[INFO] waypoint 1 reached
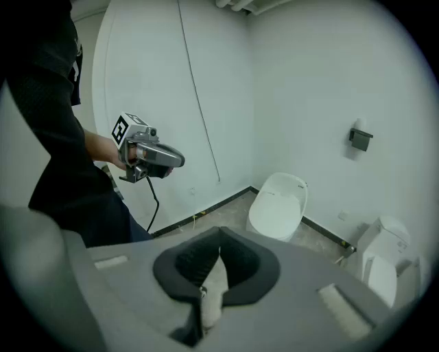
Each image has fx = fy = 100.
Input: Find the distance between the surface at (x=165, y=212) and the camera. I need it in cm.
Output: 99.9 centimeters
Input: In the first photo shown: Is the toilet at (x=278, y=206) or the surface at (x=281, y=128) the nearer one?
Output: the toilet at (x=278, y=206)
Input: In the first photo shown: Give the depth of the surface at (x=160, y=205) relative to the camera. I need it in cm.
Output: 94.8 centimeters
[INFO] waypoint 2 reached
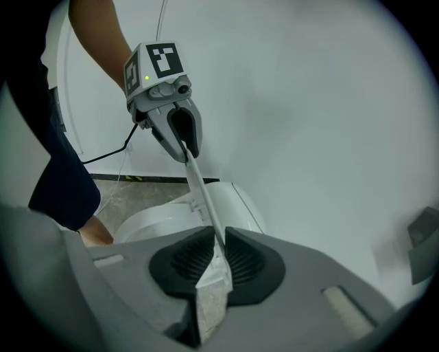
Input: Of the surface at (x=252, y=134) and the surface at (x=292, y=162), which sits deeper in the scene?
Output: the surface at (x=252, y=134)
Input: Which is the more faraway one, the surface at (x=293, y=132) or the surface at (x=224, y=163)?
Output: the surface at (x=224, y=163)
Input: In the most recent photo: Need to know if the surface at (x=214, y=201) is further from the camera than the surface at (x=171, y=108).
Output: yes
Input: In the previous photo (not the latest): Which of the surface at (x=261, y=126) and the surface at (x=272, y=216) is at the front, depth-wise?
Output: the surface at (x=272, y=216)
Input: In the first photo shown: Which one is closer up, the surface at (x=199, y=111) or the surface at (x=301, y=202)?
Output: the surface at (x=301, y=202)
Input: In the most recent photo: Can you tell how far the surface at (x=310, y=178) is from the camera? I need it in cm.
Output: 38.2 centimeters
